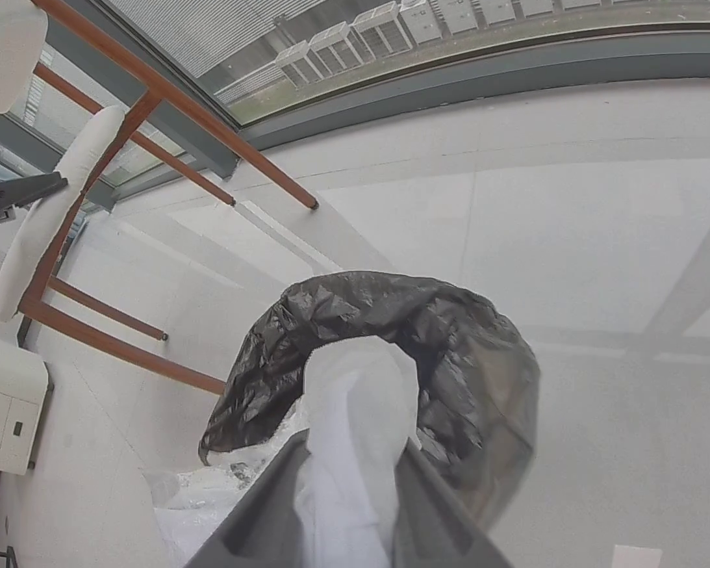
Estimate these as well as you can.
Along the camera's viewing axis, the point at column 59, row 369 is 1.292 m out.
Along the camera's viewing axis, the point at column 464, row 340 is 0.213 m out.
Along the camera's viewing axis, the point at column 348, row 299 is 0.270 m out.
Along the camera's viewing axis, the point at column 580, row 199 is 0.420 m out.
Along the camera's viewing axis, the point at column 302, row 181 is 0.772 m out.
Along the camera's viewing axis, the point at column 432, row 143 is 0.604 m out.
